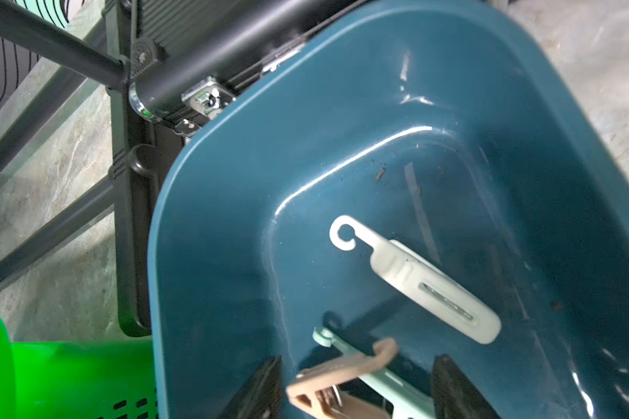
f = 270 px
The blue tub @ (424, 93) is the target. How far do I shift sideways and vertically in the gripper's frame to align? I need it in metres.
0.032 metres right, then 0.081 metres up

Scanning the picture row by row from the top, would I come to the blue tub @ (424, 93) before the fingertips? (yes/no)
Yes

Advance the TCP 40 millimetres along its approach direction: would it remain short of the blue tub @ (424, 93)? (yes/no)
Yes

